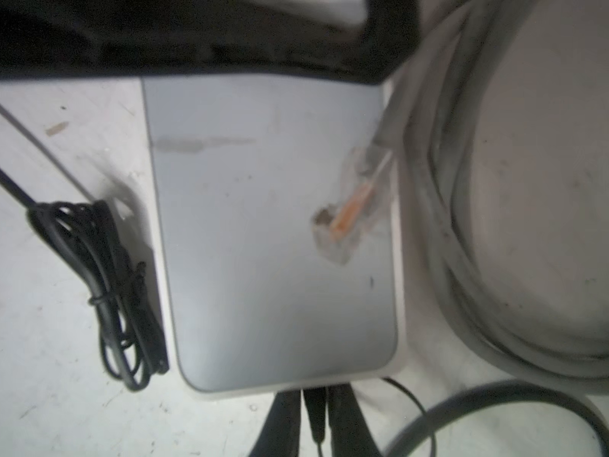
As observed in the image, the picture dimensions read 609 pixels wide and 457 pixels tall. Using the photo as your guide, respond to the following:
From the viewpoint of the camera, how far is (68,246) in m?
0.083

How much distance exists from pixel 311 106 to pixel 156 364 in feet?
0.317

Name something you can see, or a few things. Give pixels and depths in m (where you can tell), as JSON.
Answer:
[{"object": "pale grey switch", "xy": [275, 237]}, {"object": "clear plug", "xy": [350, 210]}, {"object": "black plug", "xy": [315, 411], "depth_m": 0.082}, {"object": "tied black cord", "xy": [110, 285]}]

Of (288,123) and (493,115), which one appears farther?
(493,115)

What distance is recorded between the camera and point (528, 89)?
0.306 feet

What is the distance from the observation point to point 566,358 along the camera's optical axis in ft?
0.339

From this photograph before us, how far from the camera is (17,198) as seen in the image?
0.096 meters

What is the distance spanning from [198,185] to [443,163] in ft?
0.246

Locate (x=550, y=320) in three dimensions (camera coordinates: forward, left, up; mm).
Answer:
(112, -112, -39)

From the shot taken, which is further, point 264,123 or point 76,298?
point 76,298

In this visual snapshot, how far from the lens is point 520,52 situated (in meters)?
0.091

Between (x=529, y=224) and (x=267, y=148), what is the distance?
111mm

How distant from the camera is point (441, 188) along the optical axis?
0.271 feet

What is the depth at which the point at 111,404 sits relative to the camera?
11.3 centimetres

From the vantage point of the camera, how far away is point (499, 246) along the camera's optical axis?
10.5 cm

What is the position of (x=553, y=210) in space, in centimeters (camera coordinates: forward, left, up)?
(10.2, -10.5, 0.7)

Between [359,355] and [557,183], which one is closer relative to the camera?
[359,355]

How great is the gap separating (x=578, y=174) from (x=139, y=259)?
0.588 ft
